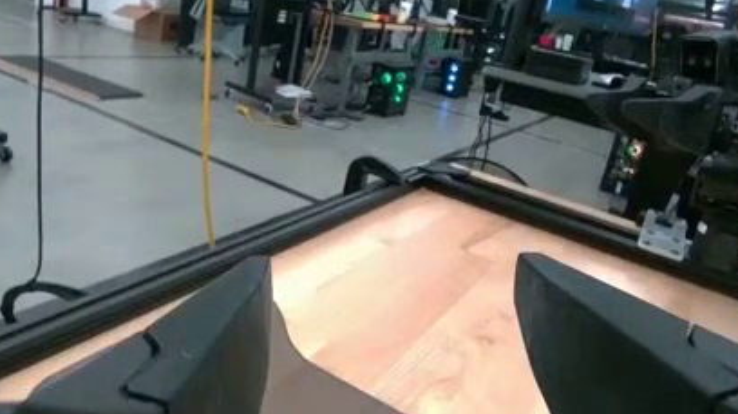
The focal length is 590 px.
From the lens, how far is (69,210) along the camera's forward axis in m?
2.209

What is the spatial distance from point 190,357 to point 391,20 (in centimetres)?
431.6

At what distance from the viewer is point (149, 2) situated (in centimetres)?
547.7

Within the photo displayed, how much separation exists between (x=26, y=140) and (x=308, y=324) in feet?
9.342

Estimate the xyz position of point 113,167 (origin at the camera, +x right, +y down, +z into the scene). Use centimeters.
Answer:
(-121.2, -18.7, 269.3)

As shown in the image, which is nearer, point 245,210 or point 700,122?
point 700,122

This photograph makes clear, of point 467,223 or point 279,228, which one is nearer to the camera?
point 279,228

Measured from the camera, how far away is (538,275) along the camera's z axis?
0.325 ft

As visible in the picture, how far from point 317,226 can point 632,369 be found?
0.543 metres

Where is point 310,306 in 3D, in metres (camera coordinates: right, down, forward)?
(-0.050, 0.082, 0.490)

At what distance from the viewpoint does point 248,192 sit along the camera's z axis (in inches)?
111.11

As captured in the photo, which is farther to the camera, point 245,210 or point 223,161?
point 223,161

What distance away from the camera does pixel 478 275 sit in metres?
0.593

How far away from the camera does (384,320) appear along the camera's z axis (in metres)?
0.485

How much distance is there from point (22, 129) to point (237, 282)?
130.66 inches

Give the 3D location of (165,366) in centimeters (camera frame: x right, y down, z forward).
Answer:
(-2.3, 1.8, 6.6)

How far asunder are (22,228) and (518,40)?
176.4 cm

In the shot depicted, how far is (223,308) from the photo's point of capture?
0.271ft

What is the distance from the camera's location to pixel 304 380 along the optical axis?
38.1cm

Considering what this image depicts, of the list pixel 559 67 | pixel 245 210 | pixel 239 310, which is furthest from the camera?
pixel 245 210

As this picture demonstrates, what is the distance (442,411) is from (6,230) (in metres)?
2.044

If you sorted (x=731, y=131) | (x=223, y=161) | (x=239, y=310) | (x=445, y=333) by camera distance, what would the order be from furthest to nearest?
(x=223, y=161), (x=731, y=131), (x=445, y=333), (x=239, y=310)

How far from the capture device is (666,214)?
2.625 ft
